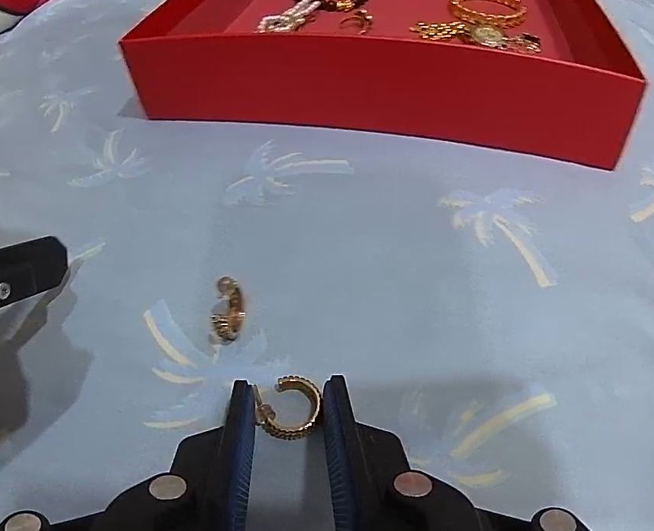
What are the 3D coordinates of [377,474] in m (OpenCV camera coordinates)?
(0.010, 0.039, 0.084)

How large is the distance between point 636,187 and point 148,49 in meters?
0.235

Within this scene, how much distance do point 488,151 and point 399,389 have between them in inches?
4.77

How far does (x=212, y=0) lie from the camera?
0.911 feet

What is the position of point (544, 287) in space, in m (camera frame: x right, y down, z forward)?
(0.074, 0.007, 0.151)

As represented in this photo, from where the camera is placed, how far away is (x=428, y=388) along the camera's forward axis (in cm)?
12.9

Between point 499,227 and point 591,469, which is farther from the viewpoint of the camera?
point 499,227

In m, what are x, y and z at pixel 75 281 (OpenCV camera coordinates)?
(-0.094, 0.006, 0.161)

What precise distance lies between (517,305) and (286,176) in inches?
4.09

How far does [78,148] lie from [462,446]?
226 mm

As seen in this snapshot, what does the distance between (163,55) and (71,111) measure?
0.095 m

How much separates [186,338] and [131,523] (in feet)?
0.271

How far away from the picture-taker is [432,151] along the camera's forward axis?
0.201 m

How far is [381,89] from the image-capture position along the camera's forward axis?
0.192m

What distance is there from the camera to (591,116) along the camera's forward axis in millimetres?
173

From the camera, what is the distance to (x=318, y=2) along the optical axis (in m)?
0.293

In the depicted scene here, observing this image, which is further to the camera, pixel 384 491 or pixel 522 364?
pixel 522 364

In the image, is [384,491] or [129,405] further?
[129,405]

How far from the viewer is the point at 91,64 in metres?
0.300

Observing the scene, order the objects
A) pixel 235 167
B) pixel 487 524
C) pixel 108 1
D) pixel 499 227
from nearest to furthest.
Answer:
1. pixel 487 524
2. pixel 499 227
3. pixel 235 167
4. pixel 108 1

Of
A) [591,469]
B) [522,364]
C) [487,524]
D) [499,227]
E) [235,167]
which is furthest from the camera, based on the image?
[235,167]

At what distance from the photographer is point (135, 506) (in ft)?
0.225

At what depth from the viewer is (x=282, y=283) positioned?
0.157 m
